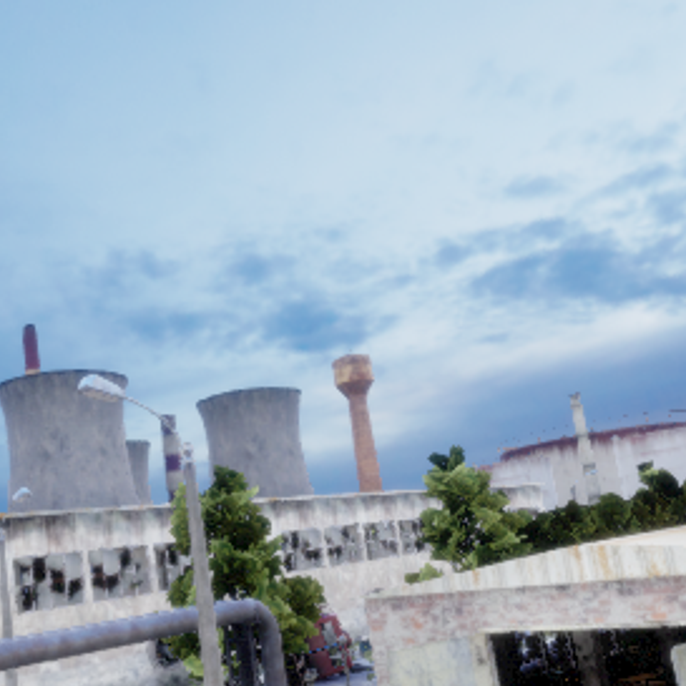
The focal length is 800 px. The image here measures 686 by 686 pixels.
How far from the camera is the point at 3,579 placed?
30283mm

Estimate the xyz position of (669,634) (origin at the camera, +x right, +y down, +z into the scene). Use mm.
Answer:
(10836, 10112, 27538)

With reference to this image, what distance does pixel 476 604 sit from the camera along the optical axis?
19.4 m

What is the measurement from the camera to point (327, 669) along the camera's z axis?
3885 centimetres

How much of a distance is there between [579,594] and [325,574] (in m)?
35.2

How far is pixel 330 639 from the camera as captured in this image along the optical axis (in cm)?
4975

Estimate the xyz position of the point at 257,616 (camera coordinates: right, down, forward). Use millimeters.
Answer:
(-2347, 7471, 20621)

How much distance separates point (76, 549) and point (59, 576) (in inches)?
1078

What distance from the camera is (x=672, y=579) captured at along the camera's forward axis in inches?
660

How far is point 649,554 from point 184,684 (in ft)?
102

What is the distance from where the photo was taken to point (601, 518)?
4532 cm

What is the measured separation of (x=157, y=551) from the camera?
148ft

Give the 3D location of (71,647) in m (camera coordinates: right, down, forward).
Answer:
(-5.98, 6.78, 16.44)

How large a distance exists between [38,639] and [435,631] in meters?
9.74

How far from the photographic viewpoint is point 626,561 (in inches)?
674

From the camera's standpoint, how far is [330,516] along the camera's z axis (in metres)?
53.1

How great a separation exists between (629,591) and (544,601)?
196 cm
